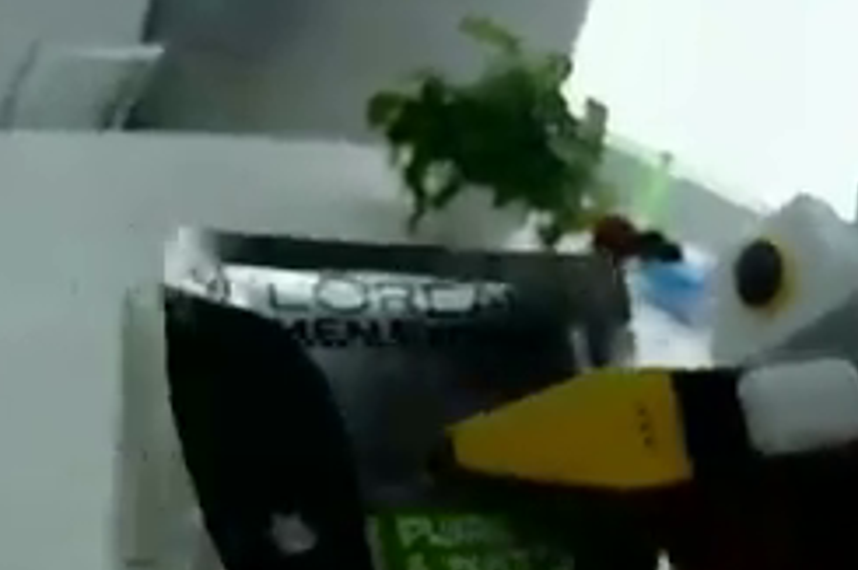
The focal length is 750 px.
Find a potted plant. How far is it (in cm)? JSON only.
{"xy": [502, 138], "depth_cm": 102.5}
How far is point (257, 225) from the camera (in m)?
0.989
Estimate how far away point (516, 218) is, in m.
1.104
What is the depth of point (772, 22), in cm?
207.6
